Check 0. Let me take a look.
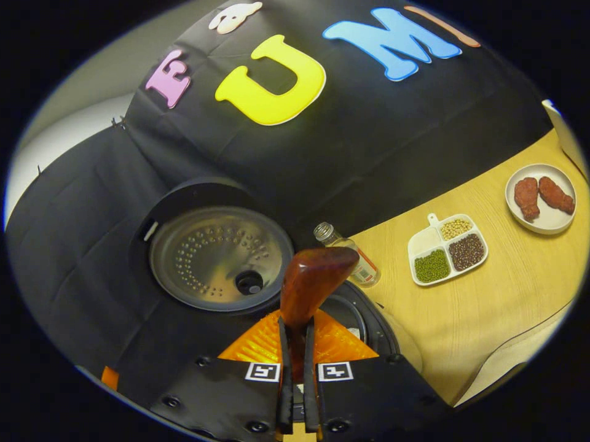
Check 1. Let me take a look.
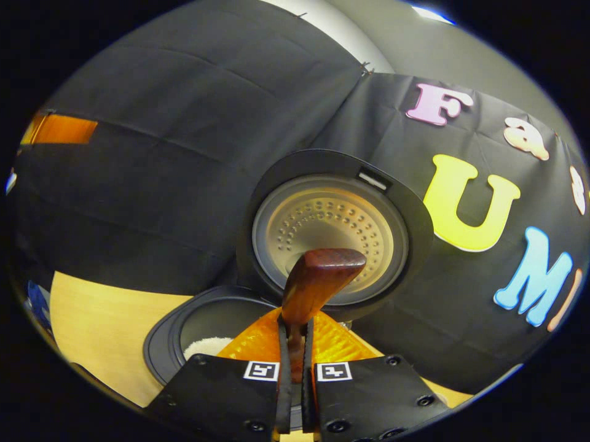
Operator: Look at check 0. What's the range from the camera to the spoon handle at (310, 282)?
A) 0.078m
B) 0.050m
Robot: A
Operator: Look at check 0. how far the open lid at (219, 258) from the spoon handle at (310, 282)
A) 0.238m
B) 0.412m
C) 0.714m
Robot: A
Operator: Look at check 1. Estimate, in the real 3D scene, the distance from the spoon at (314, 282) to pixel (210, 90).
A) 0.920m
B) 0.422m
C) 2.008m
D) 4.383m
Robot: A
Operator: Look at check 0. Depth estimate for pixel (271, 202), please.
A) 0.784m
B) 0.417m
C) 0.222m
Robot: A
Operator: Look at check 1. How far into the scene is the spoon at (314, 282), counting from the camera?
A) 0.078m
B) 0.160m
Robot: A
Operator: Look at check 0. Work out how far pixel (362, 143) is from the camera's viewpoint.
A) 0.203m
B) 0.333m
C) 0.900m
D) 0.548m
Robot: D
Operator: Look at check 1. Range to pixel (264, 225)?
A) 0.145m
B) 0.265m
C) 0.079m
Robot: B
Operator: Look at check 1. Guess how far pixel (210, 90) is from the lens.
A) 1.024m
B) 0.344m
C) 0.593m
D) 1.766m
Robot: C
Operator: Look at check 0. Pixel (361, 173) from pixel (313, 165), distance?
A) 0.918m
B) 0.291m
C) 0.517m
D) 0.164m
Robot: D
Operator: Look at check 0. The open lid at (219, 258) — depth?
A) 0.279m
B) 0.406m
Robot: A
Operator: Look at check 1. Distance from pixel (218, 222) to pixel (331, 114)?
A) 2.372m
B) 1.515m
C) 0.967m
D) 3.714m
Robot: C
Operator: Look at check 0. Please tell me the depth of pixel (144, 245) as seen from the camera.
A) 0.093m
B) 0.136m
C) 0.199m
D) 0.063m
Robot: C
